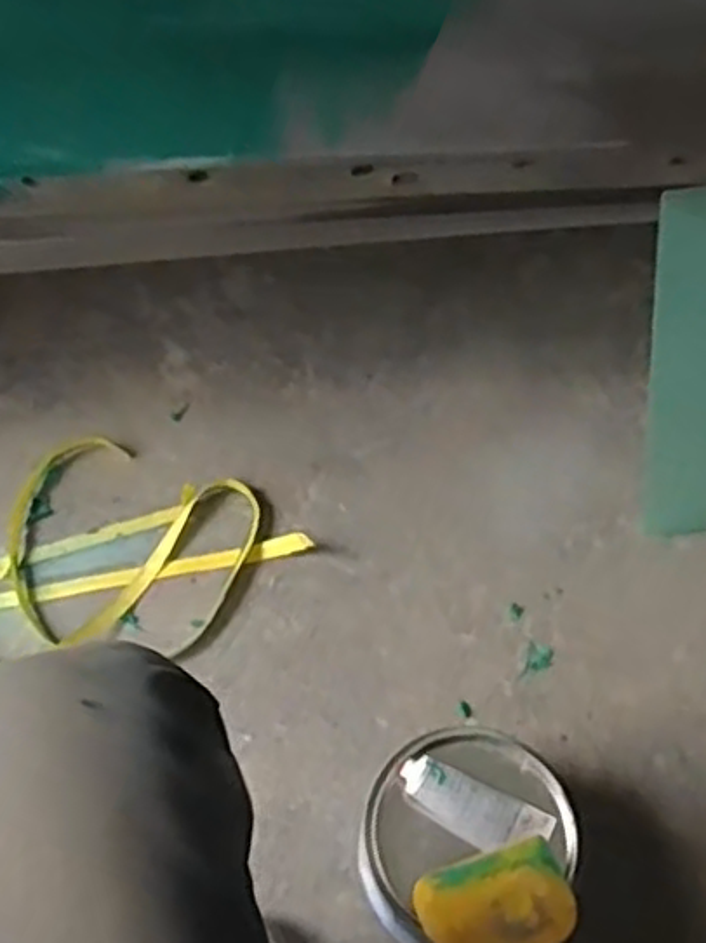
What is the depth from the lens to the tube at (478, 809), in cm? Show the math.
Edge pixels: (401, 768), (551, 839)
Real size across the line of sight: about 11.7 cm
Size in pixels = sqrt((551 - 401)^2 + (839 - 768)^2) = 166 px
Focal length: about 1000 px
Distance from the camera = focal length * real size / size in pixels = 1000 * 11.7 / 166 = 70.5 cm
